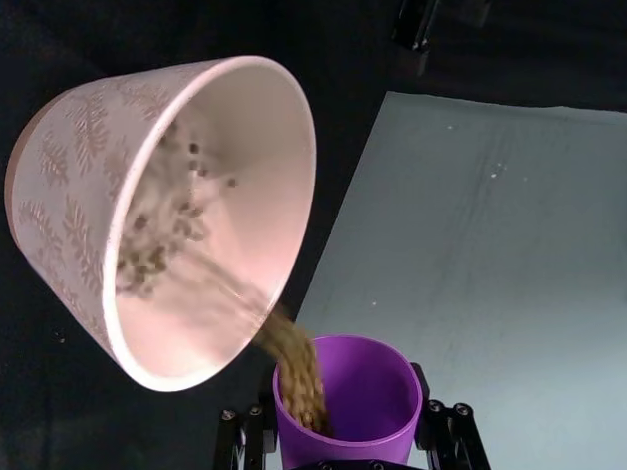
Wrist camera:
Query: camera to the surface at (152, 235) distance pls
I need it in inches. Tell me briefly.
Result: Along the camera's viewing axis, the surface at (152, 235) is 8.0 inches out.
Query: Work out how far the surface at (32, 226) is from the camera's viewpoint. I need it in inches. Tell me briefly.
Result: The camera is separated from the surface at (32, 226) by 5.3 inches.
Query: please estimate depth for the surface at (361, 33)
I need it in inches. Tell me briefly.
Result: The surface at (361, 33) has a depth from the camera of 16.4 inches.
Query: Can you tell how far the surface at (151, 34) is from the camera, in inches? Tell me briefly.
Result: The surface at (151, 34) lies at roughly 7.4 inches from the camera.
